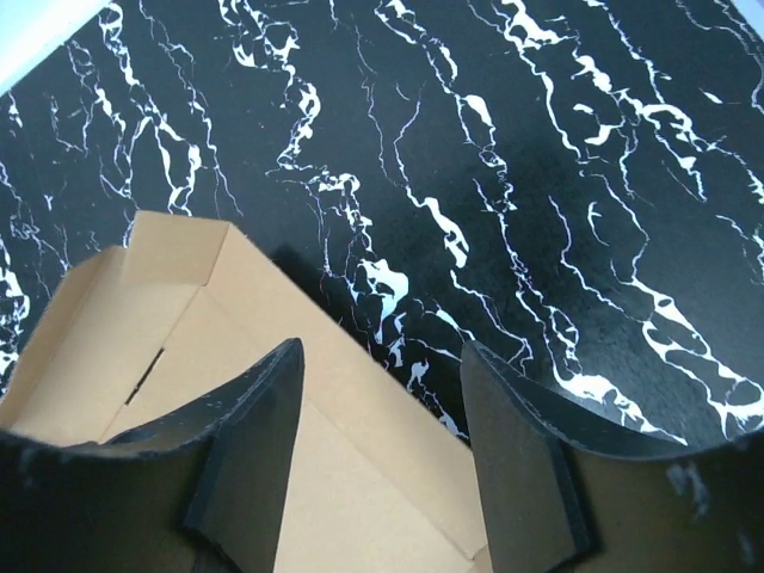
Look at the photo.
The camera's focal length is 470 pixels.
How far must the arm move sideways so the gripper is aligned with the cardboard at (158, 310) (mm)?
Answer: 163 left
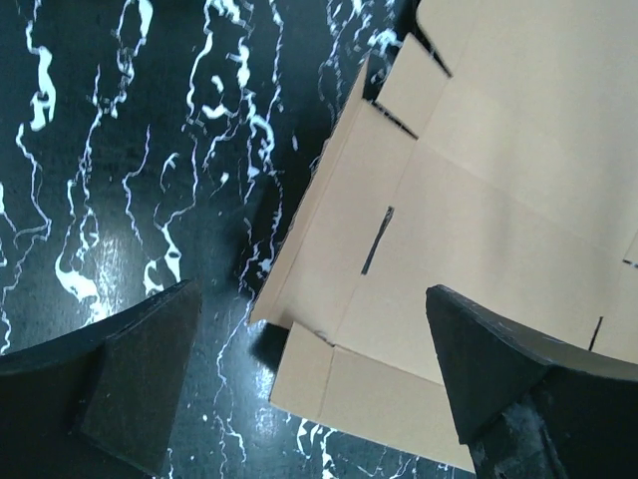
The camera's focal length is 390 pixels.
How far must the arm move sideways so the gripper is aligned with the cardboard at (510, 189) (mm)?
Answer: 173 right
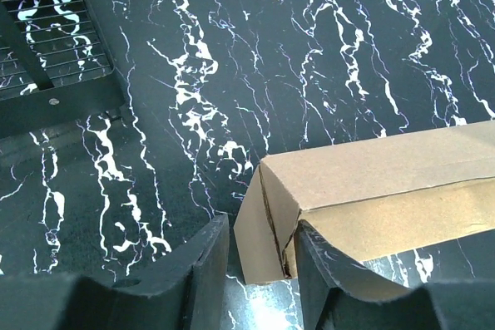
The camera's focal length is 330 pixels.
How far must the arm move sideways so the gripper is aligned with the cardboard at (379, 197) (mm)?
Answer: 46 right
